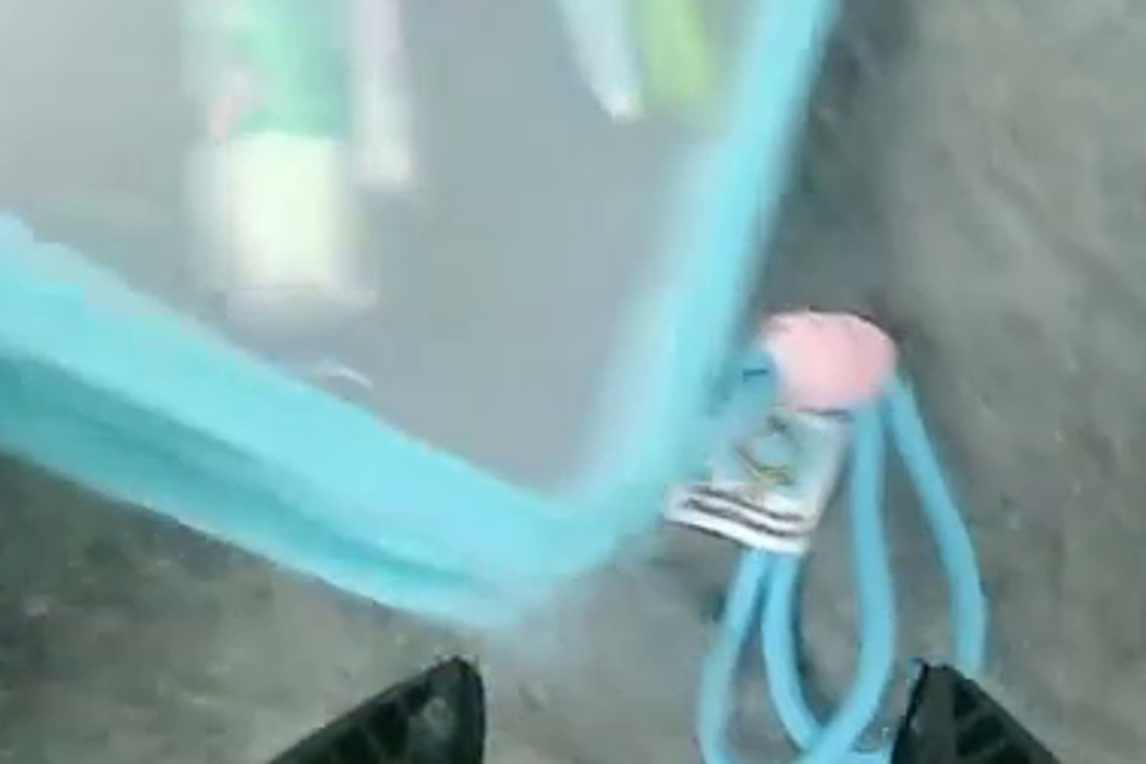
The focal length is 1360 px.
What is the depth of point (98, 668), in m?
0.260
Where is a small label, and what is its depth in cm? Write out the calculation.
Pixel: (765, 492)
Opposite edges: (736, 539), (779, 410)
Size in pixels = sqrt((779 - 736)^2 + (539 - 410)^2) = 136 px
Actual size: about 2.7 cm
Depth = focal length * actual size / size in pixels = 1360 * 2.7 / 136 = 27.0 cm
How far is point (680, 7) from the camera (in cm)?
23.8
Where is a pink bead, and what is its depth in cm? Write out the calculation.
Pixel: (832, 356)
Opposite edges: (774, 362), (895, 362)
Size in pixels = 895 - 774 = 121 px
Actual size: about 2.4 cm
Depth = focal length * actual size / size in pixels = 1360 * 2.4 / 121 = 27.0 cm
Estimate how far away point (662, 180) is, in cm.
23.2
